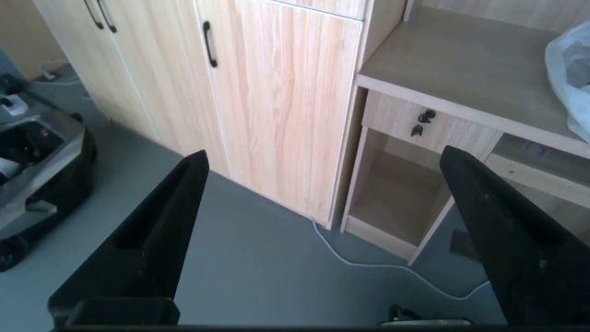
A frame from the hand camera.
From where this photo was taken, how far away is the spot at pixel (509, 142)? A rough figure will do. 62cm
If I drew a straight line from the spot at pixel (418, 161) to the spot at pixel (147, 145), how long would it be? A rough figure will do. 110cm
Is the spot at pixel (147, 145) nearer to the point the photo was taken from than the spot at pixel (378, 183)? no
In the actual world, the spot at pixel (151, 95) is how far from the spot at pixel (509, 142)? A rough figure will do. 103cm
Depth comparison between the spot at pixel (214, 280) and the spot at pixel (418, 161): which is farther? the spot at pixel (418, 161)
